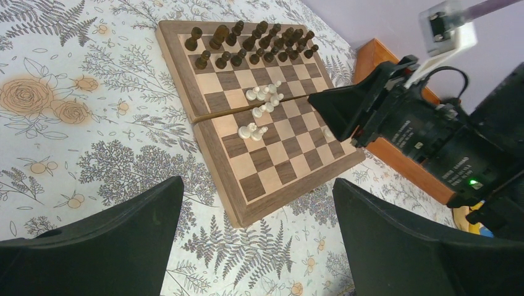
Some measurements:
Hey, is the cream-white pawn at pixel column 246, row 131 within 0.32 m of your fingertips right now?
yes
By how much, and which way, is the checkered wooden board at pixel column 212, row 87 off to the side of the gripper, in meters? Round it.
0.07 left
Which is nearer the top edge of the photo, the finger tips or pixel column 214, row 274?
the finger tips
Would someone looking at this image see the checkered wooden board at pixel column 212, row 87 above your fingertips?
yes
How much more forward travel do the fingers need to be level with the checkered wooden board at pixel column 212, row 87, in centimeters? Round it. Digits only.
22
